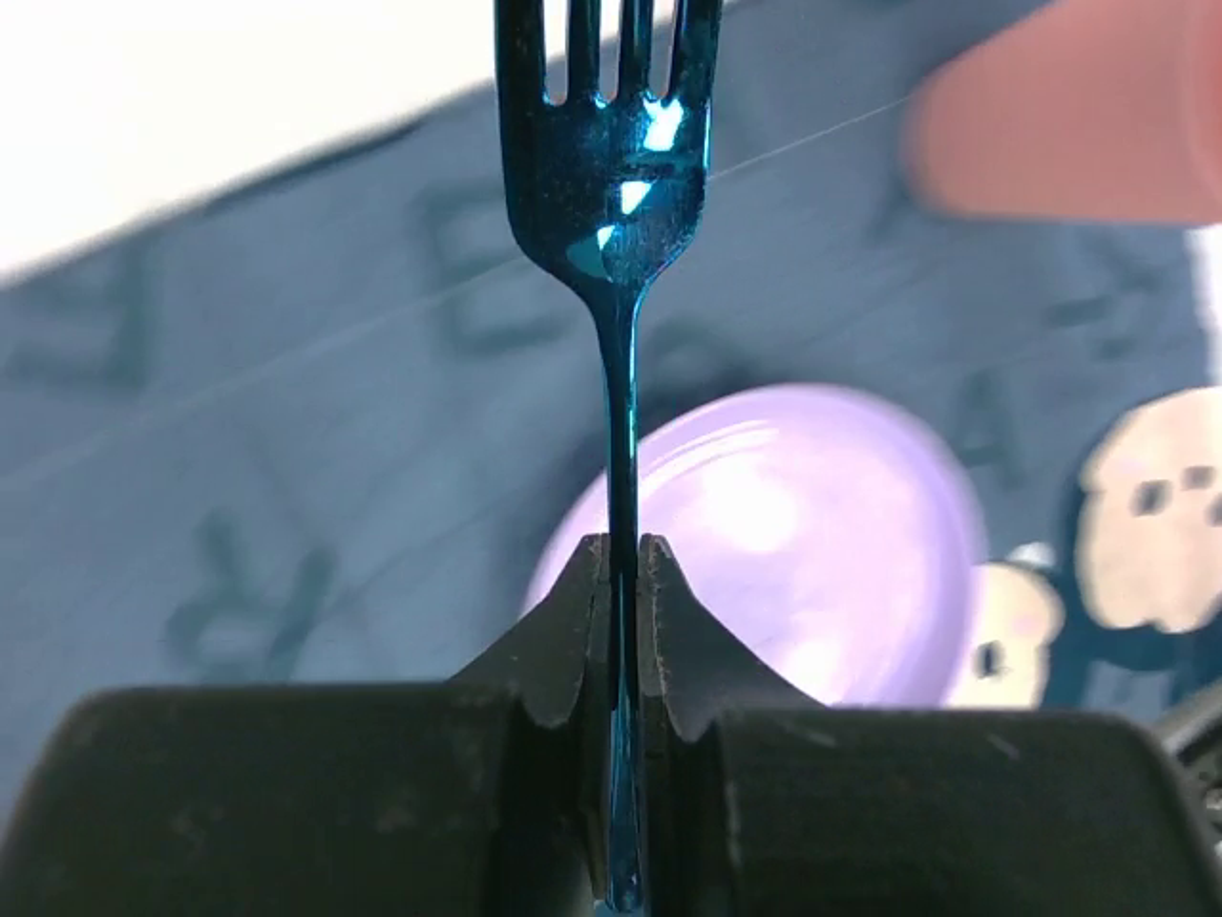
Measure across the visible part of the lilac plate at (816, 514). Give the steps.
Physical span ≈ 13.1 cm
Edges: (674, 546), (982, 546)
Span in the image = 982 − 674 = 308 px
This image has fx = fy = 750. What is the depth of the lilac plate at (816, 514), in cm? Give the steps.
Depth = focal length × physical span / span in the image = 750 × 13.1 / 308 = 31.9 cm
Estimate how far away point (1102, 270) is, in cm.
33.2
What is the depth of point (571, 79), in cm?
9.2
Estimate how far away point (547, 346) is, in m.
0.267
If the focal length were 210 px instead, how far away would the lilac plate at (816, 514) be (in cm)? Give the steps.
Depth = focal length × physical span / span in the image = 210 × 13.1 / 308 = 8.9 cm
